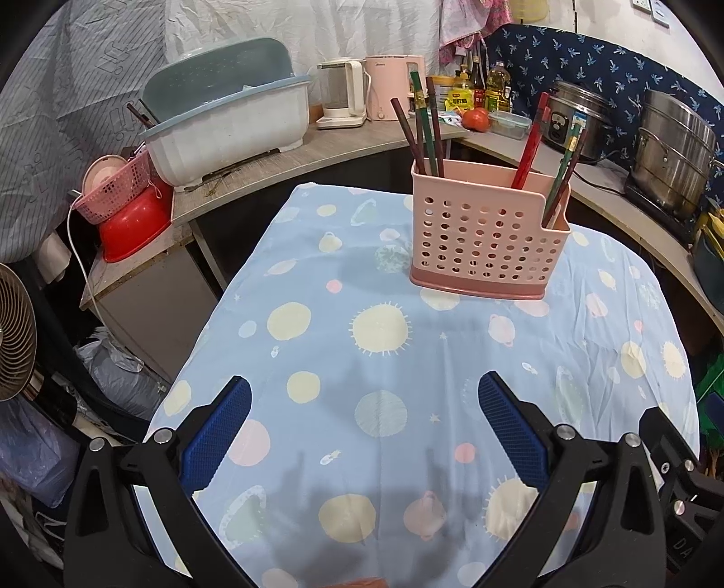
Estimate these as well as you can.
<question>If I'm looking through this camera, how far away is pixel x=173, y=214?</question>
<answer>43.9 centimeters.</answer>
<question>What is the distance between the camera and pixel x=460, y=213?</question>
<answer>26.0 centimeters.</answer>
<question>Find the distance between pixel x=347, y=246 and the camera.</question>
<answer>40.1 centimeters.</answer>
<question>How far back from the lens is pixel x=330, y=202?</question>
<answer>47.5 centimeters.</answer>
<question>Next, the distance between pixel x=174, y=143 and pixel x=347, y=246.</question>
<answer>43.4 centimeters.</answer>
<question>So how far away from us is pixel x=174, y=143 in this picture?</question>
<answer>41.2 centimeters.</answer>
<question>Say the depth of pixel x=217, y=439.</question>
<answer>7.6 centimeters.</answer>
